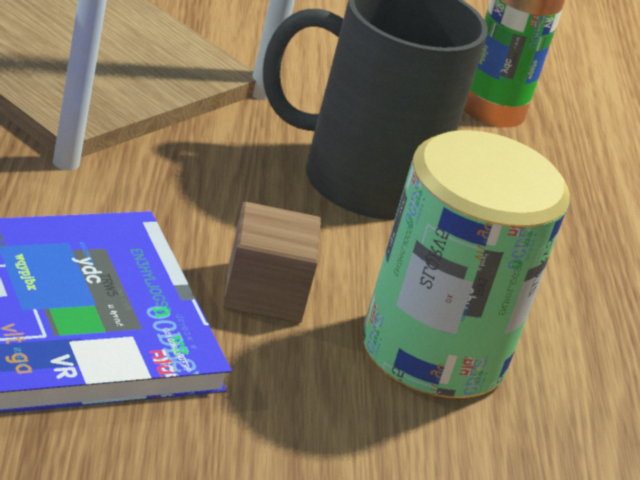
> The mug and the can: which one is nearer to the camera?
the can
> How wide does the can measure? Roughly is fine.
7 centimetres
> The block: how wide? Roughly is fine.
4 centimetres
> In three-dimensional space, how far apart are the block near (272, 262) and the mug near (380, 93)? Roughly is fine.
12 centimetres
